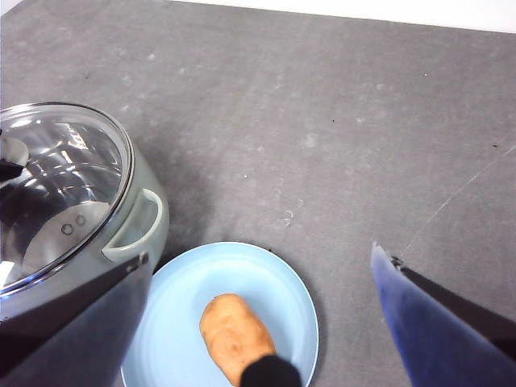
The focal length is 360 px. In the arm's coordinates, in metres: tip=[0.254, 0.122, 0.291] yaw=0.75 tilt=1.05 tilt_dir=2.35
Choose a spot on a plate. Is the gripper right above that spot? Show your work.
Plate: at (274, 282)
Where the gripper would land: below the picture
Offset right in the picture ≈ 0.000 m
Offset up in the picture ≈ 0.114 m
Picture right, in the arm's axes = (cos(yaw), sin(yaw)) = (cos(0.75), sin(0.75)) = (0.732, 0.682)
Picture up, in the arm's axes = (-sin(yaw), cos(yaw)) = (-0.682, 0.732)
Move = offset right × picture right + offset up × picture up = 0.000 × (0.732, 0.682) + 0.114 × (-0.682, 0.732) = (-0.078, 0.083) m
Goal = tip + move = (0.254, 0.122) + (-0.078, 0.083) = (0.176, 0.205) m
Distance to move = √((-0.078)² + 0.083²) = 0.114 m
Lined up (within 0.02 m)? 0.114 ≥ 0.02, so no
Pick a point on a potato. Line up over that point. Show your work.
Potato: at (235, 334)
Where the gripper would land: below the picture
Offset right in the picture ≈ -0.036 m
Offset up in the picture ≈ 0.045 m
Picture right, in the arm's axes = (cos(yaw), sin(yaw)) = (cos(0.75), sin(0.75)) = (0.732, 0.682)
Picture up, in the arm's axes = (-sin(yaw), cos(yaw)) = (-0.682, 0.732)
Move = offset right × picture right + offset up × picture up = -0.036 × (0.732, 0.682) + 0.045 × (-0.682, 0.732) = (-0.057, 0.008) m
Goal = tip + move = (0.254, 0.122) + (-0.057, 0.008) = (0.197, 0.130) m
Distance to move = √((-0.057)² + 0.008²) = 0.058 m
Lined up to begin with (within 0.02 m)? 0.058 ≥ 0.02, so no
